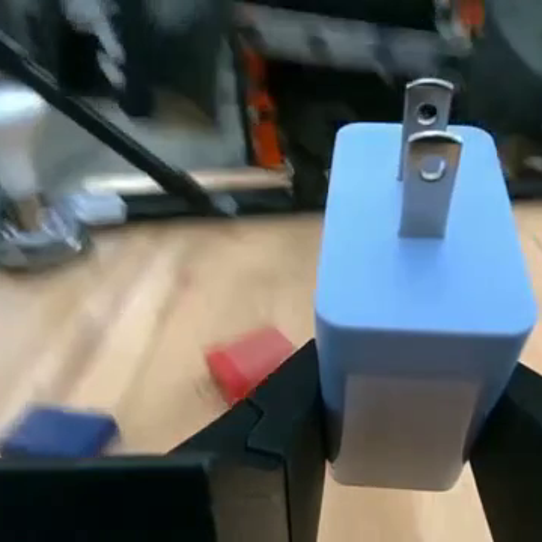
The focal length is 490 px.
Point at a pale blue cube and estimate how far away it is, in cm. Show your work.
Position in the image: (419, 247)
Edges: (316, 284), (530, 284)
Size in the image = 530 − 316 = 214 px
Actual size ≈ 2.9 cm
Depth = focal length × actual size ÷ size in the image = 490 × 2.9 ÷ 214 = 6.6 cm
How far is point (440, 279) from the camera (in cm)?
6.5
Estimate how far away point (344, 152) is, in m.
0.082
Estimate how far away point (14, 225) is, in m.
0.516
